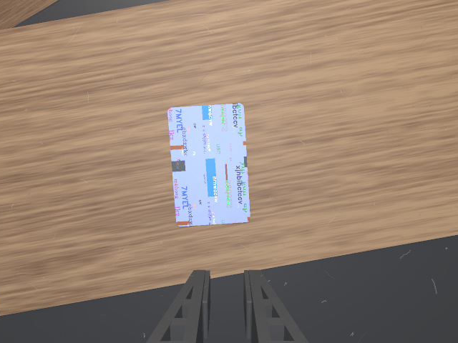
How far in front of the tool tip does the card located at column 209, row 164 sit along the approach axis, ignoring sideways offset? about 5.4 in
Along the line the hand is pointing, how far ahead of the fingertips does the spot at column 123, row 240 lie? about 5.1 in
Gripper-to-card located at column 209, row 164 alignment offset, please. left by 0.5 in, up by 0.7 in
